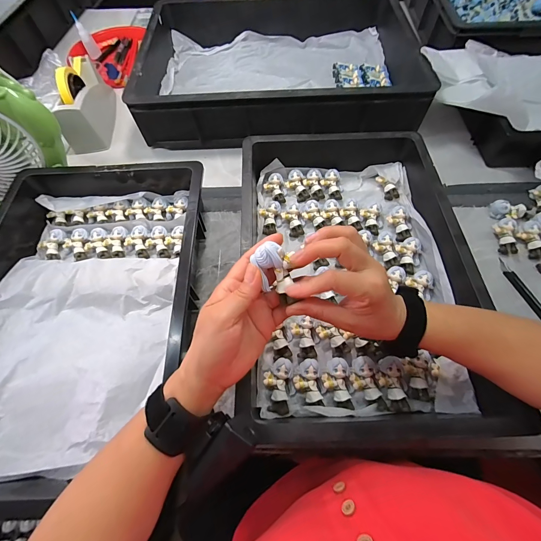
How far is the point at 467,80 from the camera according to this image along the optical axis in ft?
1.729

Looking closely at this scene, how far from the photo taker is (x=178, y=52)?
0.709m

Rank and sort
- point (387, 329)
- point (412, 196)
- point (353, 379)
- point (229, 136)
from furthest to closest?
point (229, 136)
point (412, 196)
point (353, 379)
point (387, 329)

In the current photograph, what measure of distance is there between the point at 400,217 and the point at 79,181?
0.572 meters

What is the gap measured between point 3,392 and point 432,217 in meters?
0.625

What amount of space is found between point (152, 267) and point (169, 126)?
299 mm

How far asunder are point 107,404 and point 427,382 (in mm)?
395

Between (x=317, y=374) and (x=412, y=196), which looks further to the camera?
(x=412, y=196)

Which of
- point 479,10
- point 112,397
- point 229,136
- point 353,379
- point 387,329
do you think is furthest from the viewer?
point 479,10

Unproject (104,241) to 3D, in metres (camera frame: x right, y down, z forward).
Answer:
(-0.276, -0.051, 0.482)

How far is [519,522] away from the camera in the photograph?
20.4 cm

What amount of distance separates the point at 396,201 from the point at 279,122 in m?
0.276

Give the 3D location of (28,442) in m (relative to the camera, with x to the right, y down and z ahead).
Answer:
(-0.274, 0.192, 0.352)

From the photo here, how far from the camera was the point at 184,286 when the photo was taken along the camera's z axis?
376 millimetres

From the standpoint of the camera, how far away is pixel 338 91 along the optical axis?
494 mm

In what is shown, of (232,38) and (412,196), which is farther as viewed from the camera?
(232,38)

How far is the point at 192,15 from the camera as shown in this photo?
2.165ft

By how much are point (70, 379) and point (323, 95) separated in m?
0.580

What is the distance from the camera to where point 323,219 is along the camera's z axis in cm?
49.4

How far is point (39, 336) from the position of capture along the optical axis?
0.416 meters

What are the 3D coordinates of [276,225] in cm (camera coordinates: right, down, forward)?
(1.1, -8.3, 51.2)

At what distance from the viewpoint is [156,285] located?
43.6 centimetres
